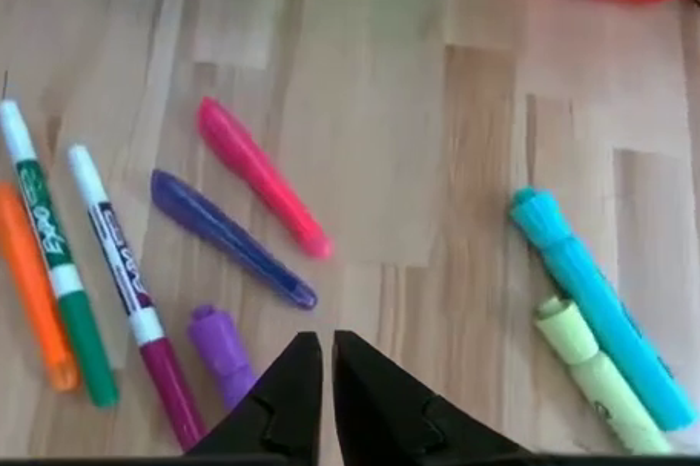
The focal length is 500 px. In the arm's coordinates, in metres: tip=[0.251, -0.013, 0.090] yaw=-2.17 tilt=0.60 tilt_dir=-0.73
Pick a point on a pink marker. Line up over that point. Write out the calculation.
Pink marker: at (261, 175)
Where the gripper would land: (284, 369)
Error right in the picture: about -0.011 m
Error up in the picture: about 0.081 m
Picture right, in the arm's axes = (cos(yaw), sin(yaw)) = (cos(-2.17), sin(-2.17)) = (-0.564, -0.826)
Picture up, in the arm's axes = (-sin(yaw), cos(yaw)) = (0.826, -0.564)
Move = error right * picture right + error up * picture up = -0.011 * (-0.564, -0.826) + 0.081 * (0.826, -0.564) = (0.073, -0.037) m
Target = tip + move = (0.251, -0.013) + (0.073, -0.037) = (0.324, -0.050) m
Length of the move = sqrt(0.073^2 + (-0.037)^2) = 0.082 m
Already lined up (within 0.02 m)? 0.082 >= 0.02, so no
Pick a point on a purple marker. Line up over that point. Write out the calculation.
Purple marker: at (224, 353)
Where the gripper would land: (284, 369)
Error right in the picture: about -0.025 m
Error up in the picture: about 0.006 m
Picture right, in the arm's axes = (cos(yaw), sin(yaw)) = (cos(-2.17), sin(-2.17)) = (-0.564, -0.826)
Picture up, in the arm's axes = (-sin(yaw), cos(yaw)) = (0.826, -0.564)
Move = error right * picture right + error up * picture up = -0.025 * (-0.564, -0.826) + 0.006 * (0.826, -0.564) = (0.019, 0.017) m
Target = tip + move = (0.251, -0.013) + (0.019, 0.017) = (0.270, 0.004) m
Length of the move = sqrt(0.019^2 + 0.017^2) = 0.025 m
Already lined up (within 0.02 m)? 0.025 >= 0.02, so no
